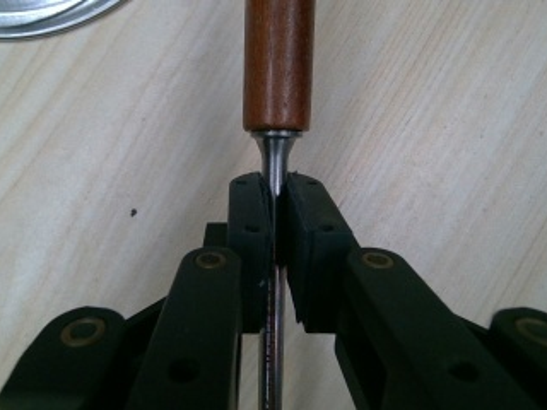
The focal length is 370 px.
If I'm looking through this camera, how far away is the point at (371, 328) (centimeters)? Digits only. 6.4
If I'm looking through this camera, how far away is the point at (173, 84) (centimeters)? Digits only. 13.7
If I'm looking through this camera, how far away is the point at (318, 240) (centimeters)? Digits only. 7.7
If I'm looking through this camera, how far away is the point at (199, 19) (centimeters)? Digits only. 13.8
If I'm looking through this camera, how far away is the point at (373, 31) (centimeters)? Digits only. 14.3
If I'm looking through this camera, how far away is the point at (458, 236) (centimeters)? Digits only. 14.0
